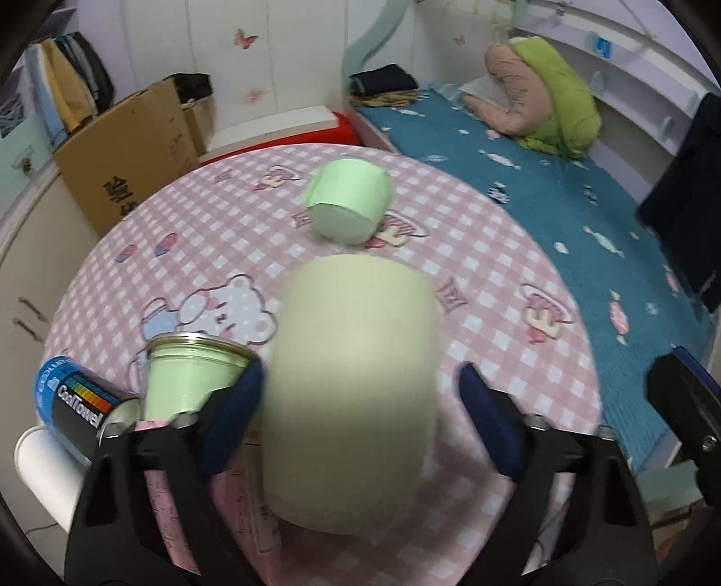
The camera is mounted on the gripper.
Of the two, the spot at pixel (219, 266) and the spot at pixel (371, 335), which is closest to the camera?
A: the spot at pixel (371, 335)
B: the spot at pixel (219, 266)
A: the spot at pixel (371, 335)
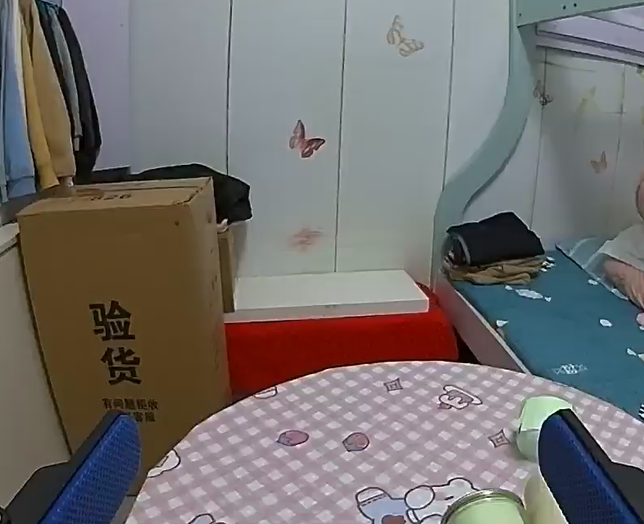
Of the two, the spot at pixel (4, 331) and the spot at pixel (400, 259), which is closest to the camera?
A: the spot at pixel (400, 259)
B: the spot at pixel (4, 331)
B: the spot at pixel (4, 331)
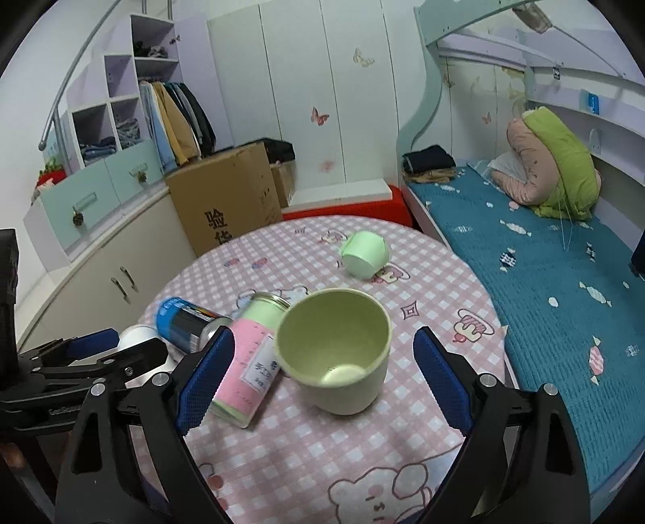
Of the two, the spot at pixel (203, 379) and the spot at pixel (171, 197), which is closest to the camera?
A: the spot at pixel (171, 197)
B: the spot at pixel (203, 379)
B: the spot at pixel (203, 379)
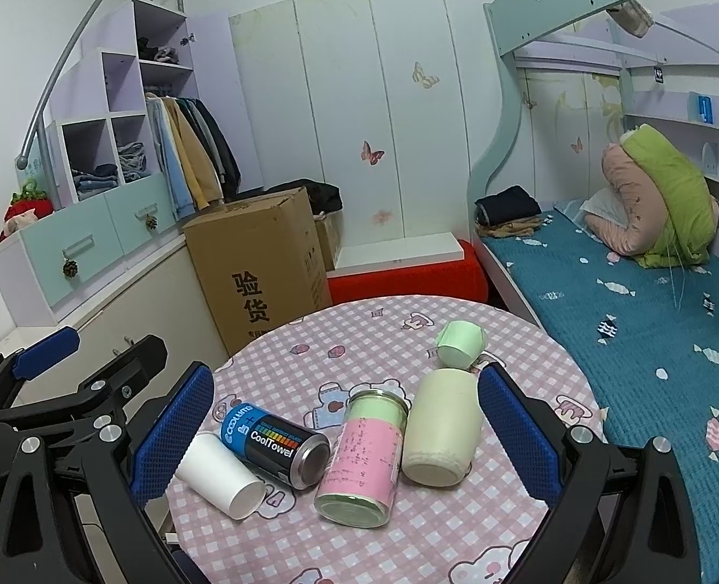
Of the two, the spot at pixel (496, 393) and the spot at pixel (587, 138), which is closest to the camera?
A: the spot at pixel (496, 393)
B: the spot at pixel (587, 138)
A: the spot at pixel (496, 393)
